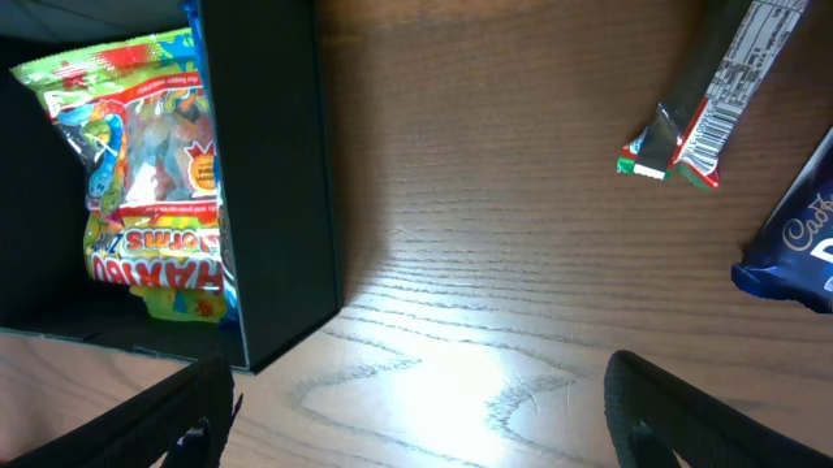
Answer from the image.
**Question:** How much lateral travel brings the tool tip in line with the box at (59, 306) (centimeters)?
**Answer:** Left: 24.0 centimeters.

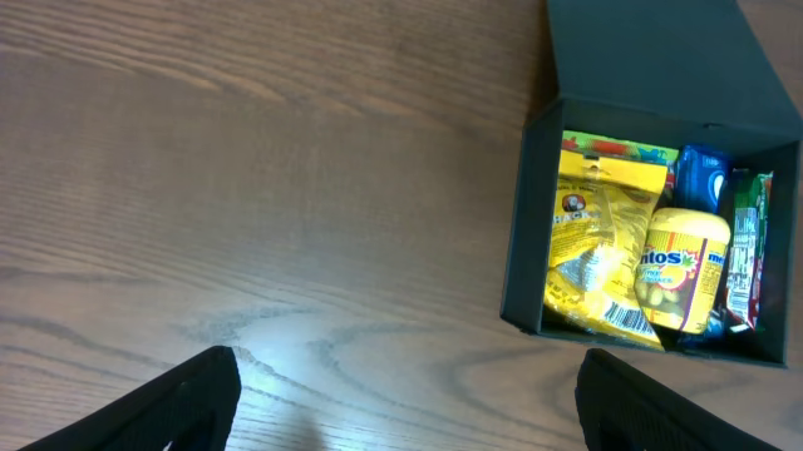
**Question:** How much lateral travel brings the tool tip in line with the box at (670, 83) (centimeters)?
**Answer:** Right: 21.4 centimeters.

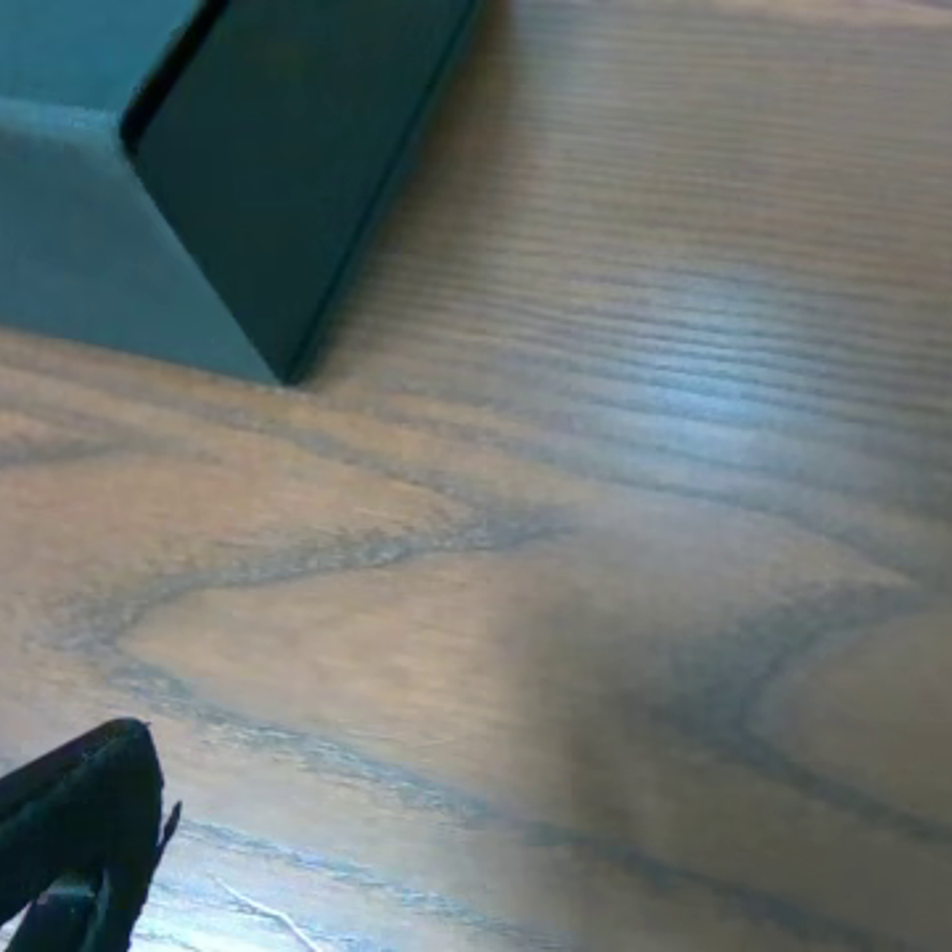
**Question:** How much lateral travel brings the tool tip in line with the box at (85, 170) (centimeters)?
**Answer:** Left: 8.5 centimeters.

